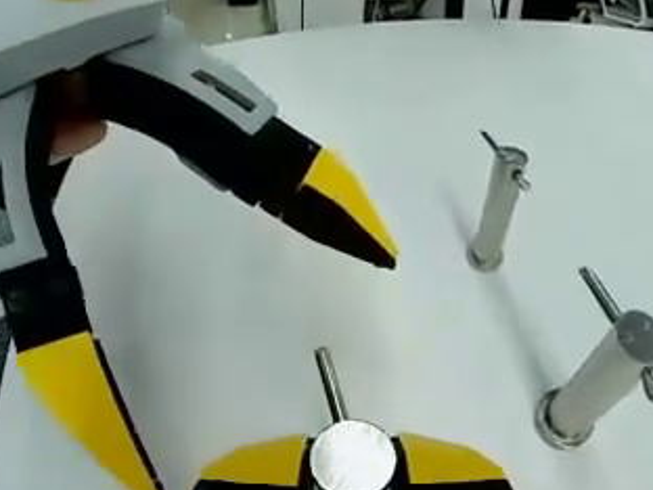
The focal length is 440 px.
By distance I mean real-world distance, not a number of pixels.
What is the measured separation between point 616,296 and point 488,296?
0.231 feet

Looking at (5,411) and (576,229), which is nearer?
(5,411)

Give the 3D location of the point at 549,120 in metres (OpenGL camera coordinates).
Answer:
(0.170, 0.095, -0.299)

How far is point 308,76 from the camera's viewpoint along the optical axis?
0.359 meters

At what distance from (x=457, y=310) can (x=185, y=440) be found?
128mm

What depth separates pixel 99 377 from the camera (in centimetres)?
9.7

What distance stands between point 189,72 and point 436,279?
0.140 metres

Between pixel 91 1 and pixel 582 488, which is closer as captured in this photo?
pixel 91 1

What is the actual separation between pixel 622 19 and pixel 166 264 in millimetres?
2519

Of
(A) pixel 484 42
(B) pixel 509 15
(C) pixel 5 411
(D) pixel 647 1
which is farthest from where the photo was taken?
(D) pixel 647 1

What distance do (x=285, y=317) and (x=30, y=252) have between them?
0.118 m

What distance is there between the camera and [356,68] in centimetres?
36.5

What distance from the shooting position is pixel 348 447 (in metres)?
0.098

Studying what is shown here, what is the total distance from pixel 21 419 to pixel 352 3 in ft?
6.627

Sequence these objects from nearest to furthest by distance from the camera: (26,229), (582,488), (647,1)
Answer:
(26,229) < (582,488) < (647,1)

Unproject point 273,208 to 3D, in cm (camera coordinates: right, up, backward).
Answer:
(-1.9, 1.3, -15.8)

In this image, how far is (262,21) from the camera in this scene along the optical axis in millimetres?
2668

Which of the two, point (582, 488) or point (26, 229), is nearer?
point (26, 229)

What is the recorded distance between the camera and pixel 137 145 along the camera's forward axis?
12.01 inches

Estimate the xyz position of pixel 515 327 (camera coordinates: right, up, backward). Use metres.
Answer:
(0.084, -0.037, -0.182)

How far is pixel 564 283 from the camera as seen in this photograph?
7.73 inches

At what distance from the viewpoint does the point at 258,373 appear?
0.176 m

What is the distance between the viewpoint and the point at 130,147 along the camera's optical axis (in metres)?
0.304
